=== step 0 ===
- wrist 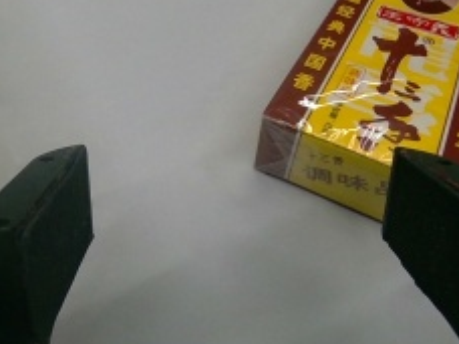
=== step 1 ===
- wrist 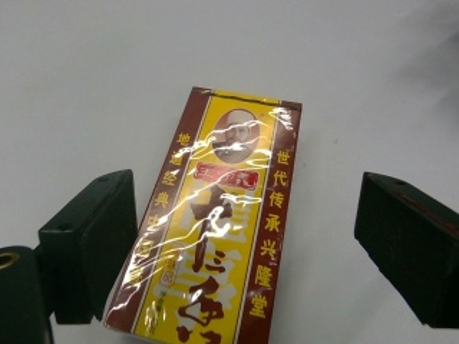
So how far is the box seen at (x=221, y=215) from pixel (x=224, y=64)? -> roughly 120 millimeters
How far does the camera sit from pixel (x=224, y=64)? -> Close to 207 millimeters.
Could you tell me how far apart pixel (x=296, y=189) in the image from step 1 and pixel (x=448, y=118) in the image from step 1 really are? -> That's roughly 104 millimeters.
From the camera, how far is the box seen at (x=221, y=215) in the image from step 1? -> 129 millimeters from the camera.
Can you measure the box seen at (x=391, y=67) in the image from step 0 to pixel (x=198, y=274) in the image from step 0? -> Estimated: 88 millimeters.
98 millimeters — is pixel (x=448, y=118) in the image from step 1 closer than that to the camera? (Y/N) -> N
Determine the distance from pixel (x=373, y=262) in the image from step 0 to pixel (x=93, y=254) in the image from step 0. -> ~79 millimeters
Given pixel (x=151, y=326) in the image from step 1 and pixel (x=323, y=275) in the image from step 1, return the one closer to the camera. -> Pixel (x=151, y=326) in the image from step 1 is closer to the camera.
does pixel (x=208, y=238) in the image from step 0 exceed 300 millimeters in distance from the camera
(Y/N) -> N
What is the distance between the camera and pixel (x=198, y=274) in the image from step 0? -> Approximately 122 millimeters.
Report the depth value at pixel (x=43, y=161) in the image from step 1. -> Close to 170 millimeters.
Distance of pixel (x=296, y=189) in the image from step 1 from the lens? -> 162 millimeters, roughly.
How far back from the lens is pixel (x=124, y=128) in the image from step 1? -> Around 181 millimeters.
